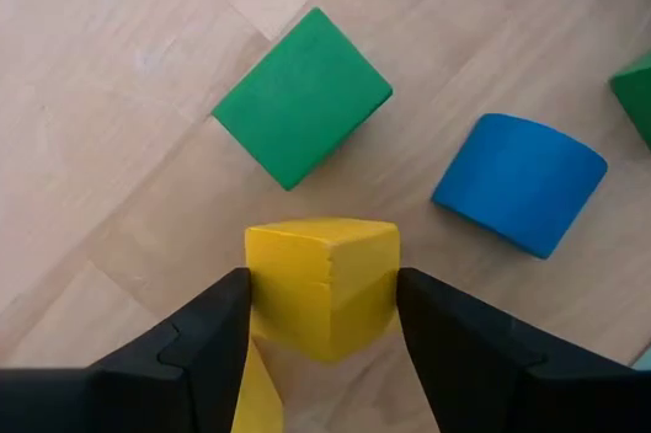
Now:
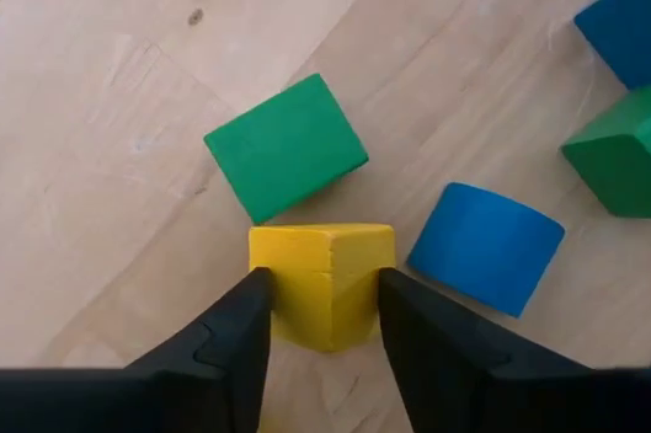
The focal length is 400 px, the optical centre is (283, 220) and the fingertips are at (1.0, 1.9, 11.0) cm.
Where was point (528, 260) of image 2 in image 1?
[568, 195]
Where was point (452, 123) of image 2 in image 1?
[491, 47]
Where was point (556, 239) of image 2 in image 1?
[598, 175]
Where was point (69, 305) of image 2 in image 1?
[70, 233]
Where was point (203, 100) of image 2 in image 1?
[218, 10]
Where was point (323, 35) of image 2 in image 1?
out of view
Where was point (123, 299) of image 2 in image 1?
[127, 229]
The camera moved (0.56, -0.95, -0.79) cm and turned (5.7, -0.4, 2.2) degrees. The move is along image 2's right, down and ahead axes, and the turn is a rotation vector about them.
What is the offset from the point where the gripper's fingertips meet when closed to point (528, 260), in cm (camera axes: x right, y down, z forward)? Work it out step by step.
Same point in image 1: (568, 195)
Lens distortion: small
Without the rotation = (568, 195) rotated by (-5.7, 0.4, -2.2) degrees = (571, 224)
Disparity in x = 571 − 528 = 43 px
Pixels from centre = 571 − 283 = 288 px
Depth = (focal length × move right − pixels from centre × move ahead) ÷ disparity = (400 × 0.56 − 288 × (-0.79)) ÷ 43 = (224 − (-227.52)) ÷ 43 = 451.52 ÷ 43 = 10.5 cm
Right of the camera = (x − centre x) × depth ÷ focal length = (528 − 283) × 10.5 ÷ 400 = 6.4 cm
Down from the camera = (y − centre y) × depth ÷ focal length = (260 − 220) × 10.5 ÷ 400 = 1.1 cm
Offset = (right, down, depth) − fingertips = (6.4, 1.1, 10.5) − (1.0, 1.9, 11.0) = (5.4, -0.8, -0.5) cm
Would closing now pinch that exact spot? no
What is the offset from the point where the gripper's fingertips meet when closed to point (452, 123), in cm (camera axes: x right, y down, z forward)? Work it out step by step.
Same point in image 1: (491, 47)
Lens distortion: small
Without the rotation = (491, 47) rotated by (-5.7, 0.4, -2.2) degrees = (481, 84)
Disparity in y = 84 − 123 = -39 px
Pixels from centre = 84 − 220 = -136 px
Depth = (focal length × move down − pixels from centre × move ahead) ÷ disparity = (400 × (-0.95) − (-136) × (-0.79)) ÷ (-39) = (-380 − 107.44) ÷ (-39) = -487.44 ÷ (-39) = 12.5 cm
Right of the camera = (x − centre x) × depth ÷ focal length = (452 − 283) × 12.5 ÷ 400 = 5.3 cm
Down from the camera = (y − centre y) × depth ÷ focal length = (123 − 220) × 12.5 ÷ 400 = -3.0 cm
Offset = (right, down, depth) − fingertips = (5.3, -3.0, 12.5) − (1.0, 1.9, 11.0) = (4.3, -4.9, 1.5) cm
Would closing now pinch that exact spot? no
